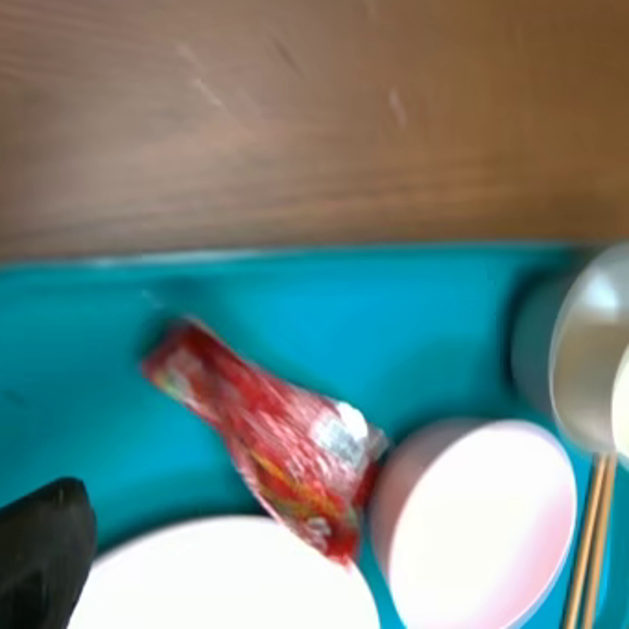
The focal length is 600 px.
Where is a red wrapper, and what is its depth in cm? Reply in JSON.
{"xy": [301, 441], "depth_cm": 29.0}
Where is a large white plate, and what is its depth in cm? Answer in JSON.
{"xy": [220, 572], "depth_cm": 28.4}
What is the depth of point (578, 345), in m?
0.315
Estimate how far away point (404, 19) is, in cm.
29.8
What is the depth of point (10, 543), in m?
0.074
